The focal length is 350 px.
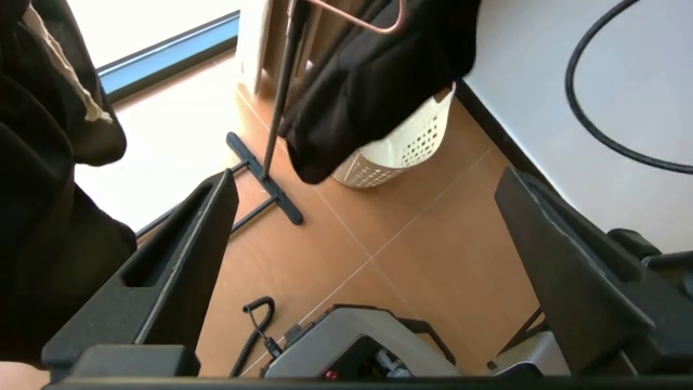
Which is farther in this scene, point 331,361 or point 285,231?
point 285,231

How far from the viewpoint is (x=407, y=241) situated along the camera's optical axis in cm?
129.9

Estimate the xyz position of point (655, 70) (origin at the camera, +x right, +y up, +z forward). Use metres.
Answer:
(0.896, 0.356, 0.999)

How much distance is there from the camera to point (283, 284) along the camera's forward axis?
1132 mm

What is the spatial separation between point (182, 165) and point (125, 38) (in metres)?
0.502

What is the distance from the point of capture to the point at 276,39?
3.675ft

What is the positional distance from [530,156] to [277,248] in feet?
3.537

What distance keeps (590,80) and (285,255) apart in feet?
3.773

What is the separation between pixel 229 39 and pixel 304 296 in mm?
990

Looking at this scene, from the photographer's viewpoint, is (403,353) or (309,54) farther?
(309,54)

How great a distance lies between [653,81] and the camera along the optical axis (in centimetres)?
101.3

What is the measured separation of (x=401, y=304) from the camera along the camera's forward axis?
1210 millimetres

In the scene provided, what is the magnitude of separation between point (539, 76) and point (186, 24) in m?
1.304

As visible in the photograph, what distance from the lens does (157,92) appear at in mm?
1239

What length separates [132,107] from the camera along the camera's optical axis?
119.9 centimetres

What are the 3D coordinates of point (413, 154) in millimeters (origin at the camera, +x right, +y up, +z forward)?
(234, 138, 1183)

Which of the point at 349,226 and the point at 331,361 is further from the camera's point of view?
the point at 349,226

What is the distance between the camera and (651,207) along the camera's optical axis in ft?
3.885

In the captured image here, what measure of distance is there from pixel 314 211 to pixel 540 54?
0.958 meters

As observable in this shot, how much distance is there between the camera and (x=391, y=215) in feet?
4.321

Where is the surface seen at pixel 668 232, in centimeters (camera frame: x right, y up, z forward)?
(110.5, -12.6, 118.2)
